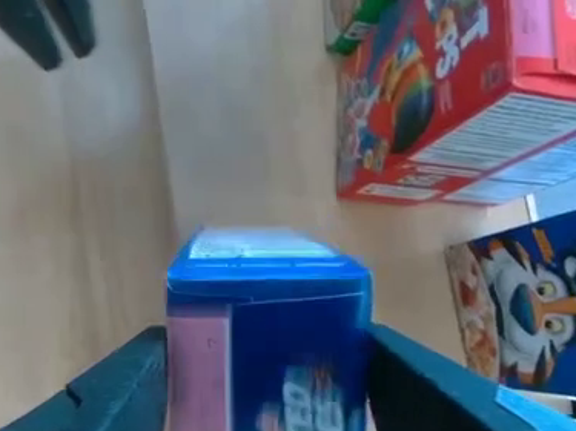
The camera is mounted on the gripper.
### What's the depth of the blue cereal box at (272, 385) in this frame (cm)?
9 cm

